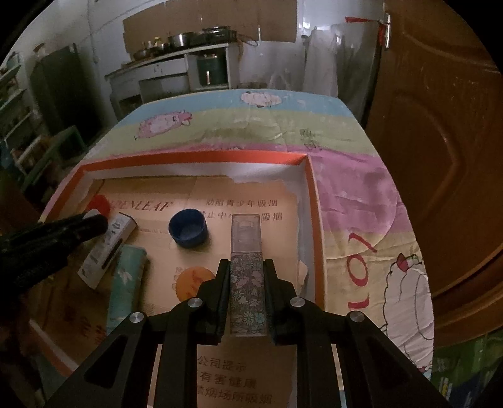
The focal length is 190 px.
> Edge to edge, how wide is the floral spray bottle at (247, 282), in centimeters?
1.9
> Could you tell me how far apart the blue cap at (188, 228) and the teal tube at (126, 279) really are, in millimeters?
65
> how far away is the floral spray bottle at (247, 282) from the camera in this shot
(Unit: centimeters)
10.3
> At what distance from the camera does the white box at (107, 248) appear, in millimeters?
133
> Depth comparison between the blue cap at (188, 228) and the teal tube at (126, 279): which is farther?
blue cap
